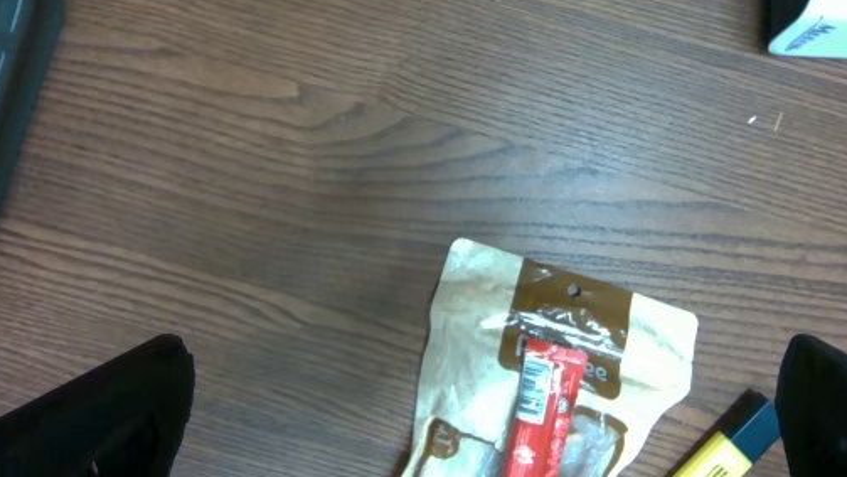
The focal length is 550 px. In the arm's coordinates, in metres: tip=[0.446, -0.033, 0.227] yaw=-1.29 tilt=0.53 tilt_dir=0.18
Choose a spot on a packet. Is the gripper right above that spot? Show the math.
Packet: at (511, 300)
Spot straight below the gripper: (453, 258)
Error right in the picture ≈ 0.033 m
Error up in the picture ≈ -0.023 m
Picture right, in the arm's axes = (cos(yaw), sin(yaw)) = (cos(-1.29), sin(-1.29)) = (0.277, -0.961)
Picture up, in the arm's axes = (-sin(yaw), cos(yaw)) = (0.961, 0.277)
Move = error right · picture right + error up · picture up = 0.033 · (0.277, -0.961) + (-0.023) · (0.961, 0.277) = (-0.013, -0.038) m
New position = tip + move = (0.446, -0.033) + (-0.013, -0.038) = (0.433, -0.071) m
Distance to move = √((-0.013)² + (-0.038)²) = 0.040 m
Lined up (within 0.02 m)? 0.040 ≥ 0.02, so no
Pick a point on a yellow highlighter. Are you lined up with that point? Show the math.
Yellow highlighter: at (735, 449)
Spot straight below the gripper: (453, 258)
Error right in the picture ≈ 0.163 m
Error up in the picture ≈ -0.107 m
Picture right, in the arm's axes = (cos(yaw), sin(yaw)) = (cos(-1.29), sin(-1.29)) = (0.277, -0.961)
Picture up, in the arm's axes = (-sin(yaw), cos(yaw)) = (0.961, 0.277)
Move = error right · picture right + error up · picture up = 0.163 · (0.277, -0.961) + (-0.107) · (0.961, 0.277) = (-0.058, -0.186) m
New position = tip + move = (0.446, -0.033) + (-0.058, -0.186) = (0.388, -0.219) m
Distance to move = √((-0.058)² + (-0.186)²) = 0.195 m
Lined up (within 0.02 m)? 0.195 ≥ 0.02, so no
